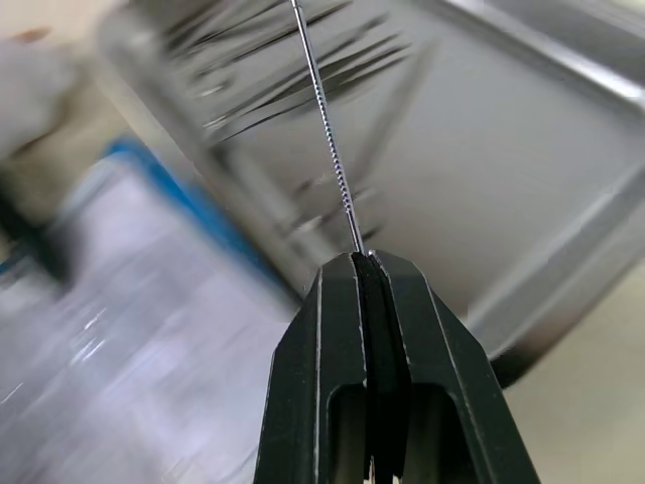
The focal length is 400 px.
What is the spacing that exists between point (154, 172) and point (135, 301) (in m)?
0.065

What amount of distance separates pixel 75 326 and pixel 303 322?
5.88 inches

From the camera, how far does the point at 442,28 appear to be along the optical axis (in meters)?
0.237

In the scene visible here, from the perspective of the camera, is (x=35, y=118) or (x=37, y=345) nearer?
(x=37, y=345)

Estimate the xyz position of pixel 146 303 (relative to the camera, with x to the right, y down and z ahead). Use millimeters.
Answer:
(-78, 28, 171)

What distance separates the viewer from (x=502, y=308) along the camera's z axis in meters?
0.158

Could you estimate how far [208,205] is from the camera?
0.187 metres

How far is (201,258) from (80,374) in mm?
68

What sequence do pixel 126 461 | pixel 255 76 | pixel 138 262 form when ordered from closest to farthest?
pixel 126 461
pixel 138 262
pixel 255 76

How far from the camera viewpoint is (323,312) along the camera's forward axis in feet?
0.219

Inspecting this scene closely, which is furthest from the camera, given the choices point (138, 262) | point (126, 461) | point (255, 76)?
point (255, 76)

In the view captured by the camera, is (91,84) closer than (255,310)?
No

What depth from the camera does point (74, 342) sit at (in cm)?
16.6

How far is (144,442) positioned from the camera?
0.146m

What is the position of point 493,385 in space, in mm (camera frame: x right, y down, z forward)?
(25, 22, 58)

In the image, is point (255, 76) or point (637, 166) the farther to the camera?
point (255, 76)

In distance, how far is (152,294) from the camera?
0.565 ft

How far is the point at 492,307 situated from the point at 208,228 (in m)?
0.127

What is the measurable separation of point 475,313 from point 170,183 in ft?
0.497

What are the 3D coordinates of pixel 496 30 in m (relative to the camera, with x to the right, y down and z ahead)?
(0.104, -0.125, 0.233)

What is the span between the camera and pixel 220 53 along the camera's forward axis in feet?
0.811

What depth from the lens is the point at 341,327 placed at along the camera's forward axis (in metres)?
0.064
